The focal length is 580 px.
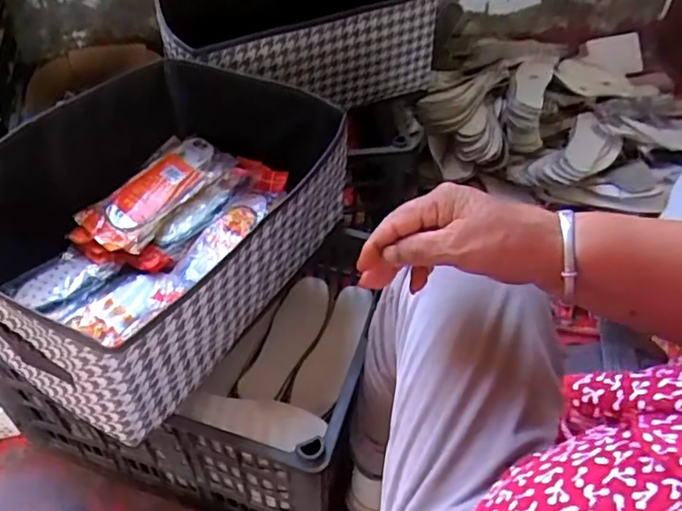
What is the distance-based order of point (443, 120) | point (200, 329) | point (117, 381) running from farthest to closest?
point (443, 120) → point (200, 329) → point (117, 381)

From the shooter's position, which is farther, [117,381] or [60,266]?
[60,266]

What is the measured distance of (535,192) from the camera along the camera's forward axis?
1.07 metres

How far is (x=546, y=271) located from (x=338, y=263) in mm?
490

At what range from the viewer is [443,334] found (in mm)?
457

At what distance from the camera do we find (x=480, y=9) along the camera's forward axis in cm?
146.9

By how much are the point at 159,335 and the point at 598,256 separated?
0.34 meters

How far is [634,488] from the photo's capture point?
0.759 ft

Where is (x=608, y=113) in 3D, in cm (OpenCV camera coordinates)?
(52.9, -28.3, 120.0)

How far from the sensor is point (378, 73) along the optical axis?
1000 mm

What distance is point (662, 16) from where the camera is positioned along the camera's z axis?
158.5 centimetres

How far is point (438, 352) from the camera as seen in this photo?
453mm

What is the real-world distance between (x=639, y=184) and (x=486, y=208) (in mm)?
820

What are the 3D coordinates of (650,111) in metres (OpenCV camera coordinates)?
(0.639, -0.298, 1.259)

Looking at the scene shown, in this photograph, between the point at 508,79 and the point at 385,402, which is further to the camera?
the point at 508,79

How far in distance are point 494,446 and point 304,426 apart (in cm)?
30.0

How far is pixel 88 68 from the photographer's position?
126.1 cm

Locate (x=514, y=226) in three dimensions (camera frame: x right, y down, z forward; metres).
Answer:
(0.111, -0.019, 0.384)

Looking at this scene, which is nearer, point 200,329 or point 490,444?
point 490,444

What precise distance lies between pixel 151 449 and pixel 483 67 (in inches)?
38.08

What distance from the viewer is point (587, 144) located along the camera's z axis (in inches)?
44.18

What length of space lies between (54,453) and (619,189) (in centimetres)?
104.5

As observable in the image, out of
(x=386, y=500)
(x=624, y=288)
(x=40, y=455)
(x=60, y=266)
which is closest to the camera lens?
(x=624, y=288)
